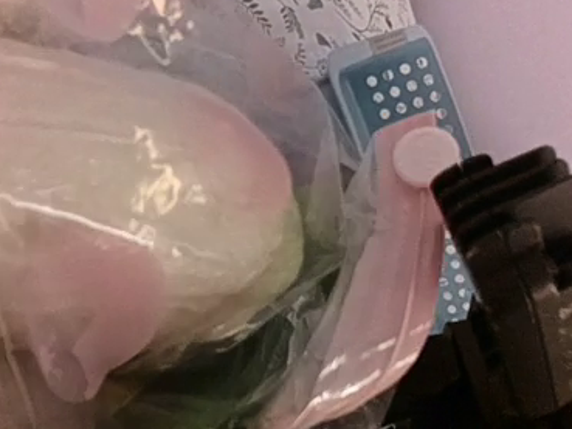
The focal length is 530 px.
From the lens, the spot at pixel (561, 383) is about 0.093 m away.
The nearer to the camera, of the spot at pixel (544, 73) and the spot at pixel (296, 50), is the spot at pixel (296, 50).
In this photo, of the spot at pixel (566, 367) and the spot at pixel (286, 11), the more distant one is the spot at pixel (286, 11).
The distance from the camera to the spot at pixel (417, 96) is 0.420 m.
